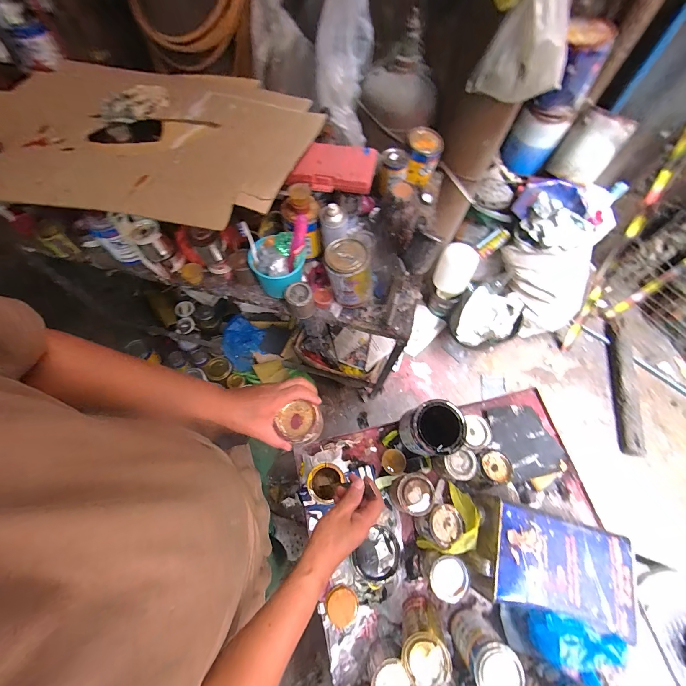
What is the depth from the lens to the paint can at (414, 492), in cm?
64.2
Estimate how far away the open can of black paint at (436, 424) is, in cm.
65.0
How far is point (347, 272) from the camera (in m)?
0.71
